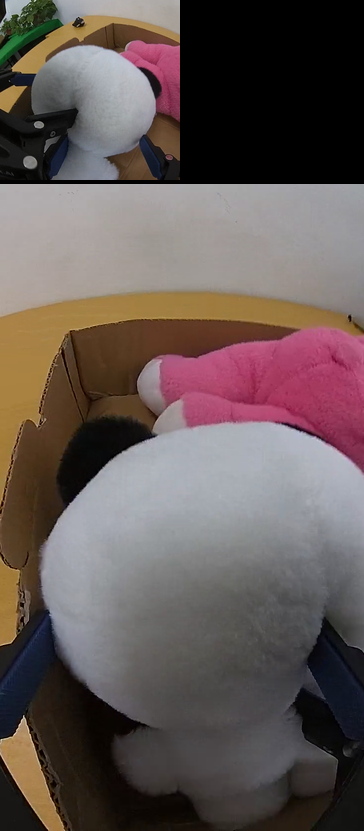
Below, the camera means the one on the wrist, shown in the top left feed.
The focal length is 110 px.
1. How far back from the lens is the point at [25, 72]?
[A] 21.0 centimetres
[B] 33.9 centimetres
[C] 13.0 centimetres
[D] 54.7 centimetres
[B] 33.9 centimetres
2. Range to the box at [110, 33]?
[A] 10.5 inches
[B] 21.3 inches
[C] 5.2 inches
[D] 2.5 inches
[A] 10.5 inches
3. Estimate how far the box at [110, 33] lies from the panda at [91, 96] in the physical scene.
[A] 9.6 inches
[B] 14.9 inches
[A] 9.6 inches
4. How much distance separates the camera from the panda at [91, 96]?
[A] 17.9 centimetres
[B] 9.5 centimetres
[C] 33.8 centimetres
[B] 9.5 centimetres
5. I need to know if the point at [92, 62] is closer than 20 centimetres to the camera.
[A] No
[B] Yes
[B] Yes
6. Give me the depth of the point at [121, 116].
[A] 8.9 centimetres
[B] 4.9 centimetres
[A] 8.9 centimetres
